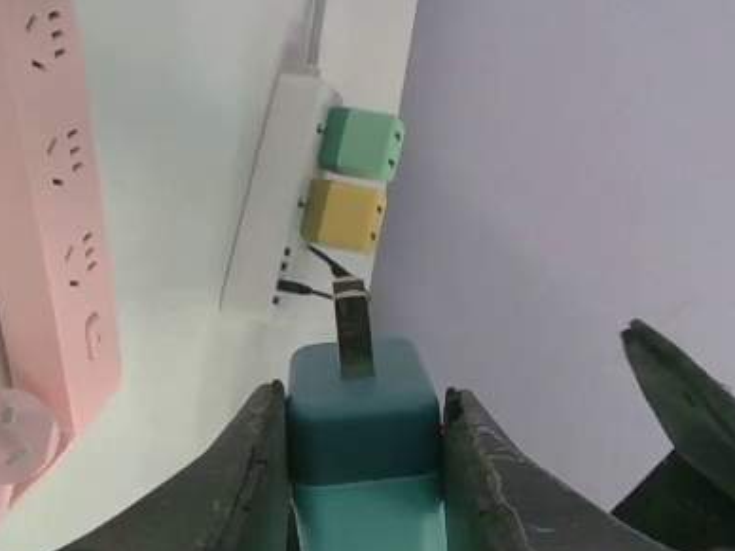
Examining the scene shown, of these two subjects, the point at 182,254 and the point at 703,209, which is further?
the point at 703,209

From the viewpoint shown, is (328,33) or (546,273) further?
(546,273)

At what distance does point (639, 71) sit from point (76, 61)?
61.3 centimetres

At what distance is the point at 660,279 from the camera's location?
79.1 centimetres

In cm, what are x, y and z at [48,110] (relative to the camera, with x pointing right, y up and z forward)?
(-11.0, 5.7, 28.4)

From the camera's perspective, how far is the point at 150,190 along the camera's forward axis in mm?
409

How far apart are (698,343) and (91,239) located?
0.639m

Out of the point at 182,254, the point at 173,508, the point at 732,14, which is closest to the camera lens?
the point at 173,508

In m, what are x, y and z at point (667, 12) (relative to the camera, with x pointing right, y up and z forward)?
(0.281, 0.245, 0.763)

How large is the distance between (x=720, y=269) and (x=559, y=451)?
243mm

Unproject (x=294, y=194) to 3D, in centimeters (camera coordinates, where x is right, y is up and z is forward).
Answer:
(-4.5, 5.0, 51.2)

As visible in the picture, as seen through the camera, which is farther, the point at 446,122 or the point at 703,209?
the point at 446,122

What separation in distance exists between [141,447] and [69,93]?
0.737 feet

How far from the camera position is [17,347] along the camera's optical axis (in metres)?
0.317

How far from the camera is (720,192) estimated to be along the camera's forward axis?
76.6 centimetres

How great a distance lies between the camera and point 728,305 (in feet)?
2.541

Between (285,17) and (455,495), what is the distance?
1.474 ft

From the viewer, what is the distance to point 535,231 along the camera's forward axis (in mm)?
820

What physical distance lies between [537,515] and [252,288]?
43.1 cm

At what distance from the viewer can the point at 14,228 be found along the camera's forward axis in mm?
290

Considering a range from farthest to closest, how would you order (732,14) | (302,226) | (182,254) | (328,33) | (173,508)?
(732,14)
(328,33)
(302,226)
(182,254)
(173,508)

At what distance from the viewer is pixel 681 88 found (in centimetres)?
76.6

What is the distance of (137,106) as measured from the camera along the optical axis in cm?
38.6
